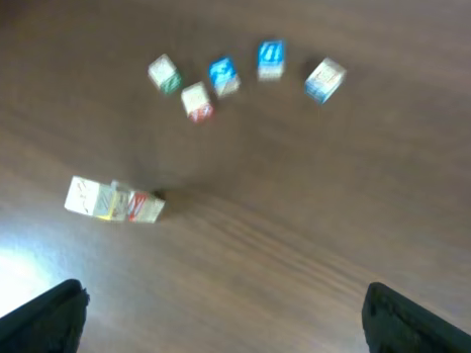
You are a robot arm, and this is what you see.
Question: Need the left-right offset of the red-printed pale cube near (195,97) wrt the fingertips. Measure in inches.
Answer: 1.5 in to the left, more or less.

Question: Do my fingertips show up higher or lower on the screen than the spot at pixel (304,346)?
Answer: In the photo, the fingertips appear higher than the spot at pixel (304,346).

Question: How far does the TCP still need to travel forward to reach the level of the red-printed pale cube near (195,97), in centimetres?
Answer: Still 36.3 cm.

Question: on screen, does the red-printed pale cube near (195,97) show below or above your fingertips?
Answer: In the picture, the red-printed pale cube near (195,97) is above the fingertips.

